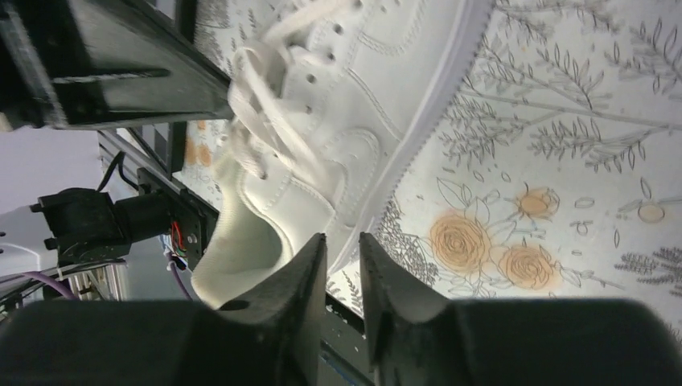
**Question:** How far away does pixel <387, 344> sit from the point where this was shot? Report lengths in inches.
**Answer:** That's 3.3 inches.

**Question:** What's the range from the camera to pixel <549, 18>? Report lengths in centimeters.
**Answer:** Its depth is about 16.5 centimeters.

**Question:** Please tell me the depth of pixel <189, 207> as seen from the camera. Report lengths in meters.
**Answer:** I'd estimate 0.464 meters.

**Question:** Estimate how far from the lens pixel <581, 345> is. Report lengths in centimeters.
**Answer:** Estimated at 3.1 centimeters.

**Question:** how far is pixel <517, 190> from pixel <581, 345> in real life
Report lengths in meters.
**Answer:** They're about 0.180 meters apart.

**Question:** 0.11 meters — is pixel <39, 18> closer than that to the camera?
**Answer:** no

